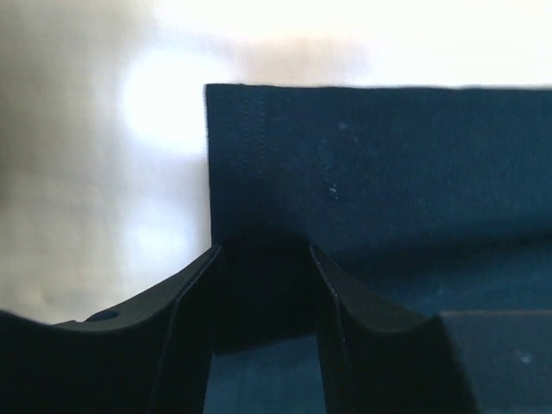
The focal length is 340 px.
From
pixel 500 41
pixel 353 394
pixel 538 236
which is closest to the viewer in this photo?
pixel 353 394

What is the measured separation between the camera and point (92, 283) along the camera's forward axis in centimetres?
15.7

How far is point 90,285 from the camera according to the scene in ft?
0.517

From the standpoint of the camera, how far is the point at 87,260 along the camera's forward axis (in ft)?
0.504

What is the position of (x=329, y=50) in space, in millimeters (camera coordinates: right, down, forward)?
(20, -63, 131)

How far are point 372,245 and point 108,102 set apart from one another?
127 mm

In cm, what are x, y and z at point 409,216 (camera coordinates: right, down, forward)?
(5.9, 0.2, 15.1)

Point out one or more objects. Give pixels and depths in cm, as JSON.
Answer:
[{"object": "black t-shirt", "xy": [388, 164], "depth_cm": 14.5}]

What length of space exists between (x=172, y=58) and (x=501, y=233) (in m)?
0.162

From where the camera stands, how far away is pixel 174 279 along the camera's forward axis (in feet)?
0.340

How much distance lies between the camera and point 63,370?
0.151 feet

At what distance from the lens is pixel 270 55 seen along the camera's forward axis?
131mm

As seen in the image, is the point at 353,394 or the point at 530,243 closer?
the point at 353,394

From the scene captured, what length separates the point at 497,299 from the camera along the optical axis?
16.6 centimetres

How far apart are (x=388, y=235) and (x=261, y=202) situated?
0.196 ft

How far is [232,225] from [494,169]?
118 millimetres

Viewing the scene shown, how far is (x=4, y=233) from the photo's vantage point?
0.148m

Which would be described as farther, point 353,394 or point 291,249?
point 291,249
